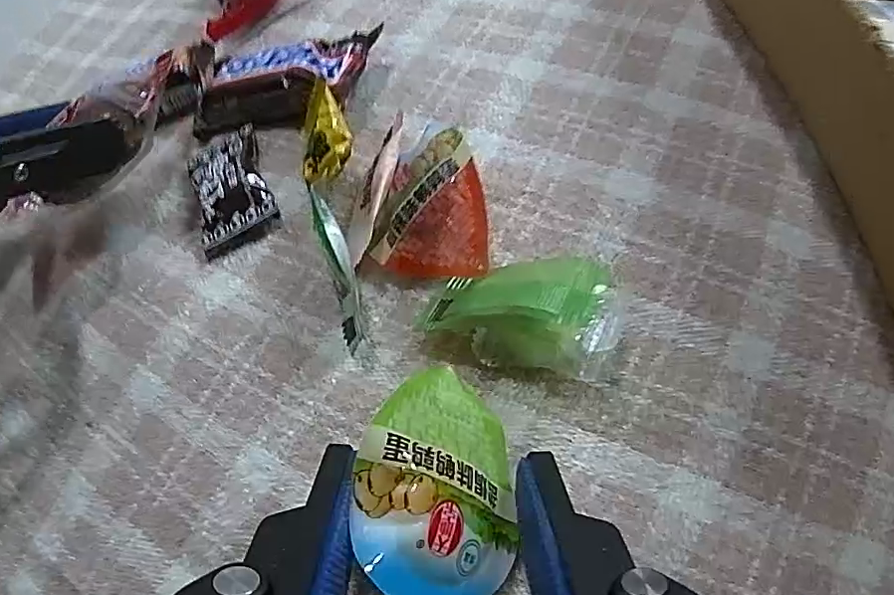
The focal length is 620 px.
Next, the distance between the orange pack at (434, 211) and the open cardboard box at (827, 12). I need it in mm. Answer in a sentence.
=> A straight line from the orange pack at (434, 211) to the open cardboard box at (827, 12) would be 116 mm long.
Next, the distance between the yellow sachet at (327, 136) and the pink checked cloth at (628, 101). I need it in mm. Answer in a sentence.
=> A straight line from the yellow sachet at (327, 136) to the pink checked cloth at (628, 101) would be 96 mm long.
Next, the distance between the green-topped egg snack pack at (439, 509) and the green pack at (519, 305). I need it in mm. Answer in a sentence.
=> A straight line from the green-topped egg snack pack at (439, 509) to the green pack at (519, 305) would be 50 mm long.
